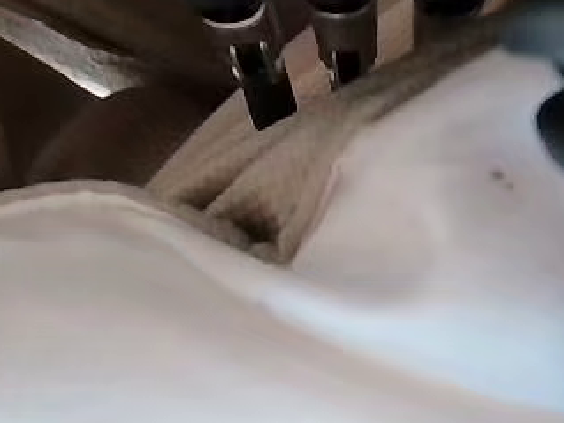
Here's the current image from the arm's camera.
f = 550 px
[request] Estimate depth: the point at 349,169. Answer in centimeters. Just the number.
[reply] 10.4
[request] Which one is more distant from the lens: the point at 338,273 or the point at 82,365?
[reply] point at 82,365
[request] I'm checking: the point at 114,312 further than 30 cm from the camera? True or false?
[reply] False.
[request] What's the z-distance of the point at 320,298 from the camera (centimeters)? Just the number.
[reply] 10.4
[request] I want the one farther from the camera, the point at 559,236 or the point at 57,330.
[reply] point at 57,330
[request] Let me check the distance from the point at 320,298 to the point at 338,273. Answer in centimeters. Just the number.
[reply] 0.6
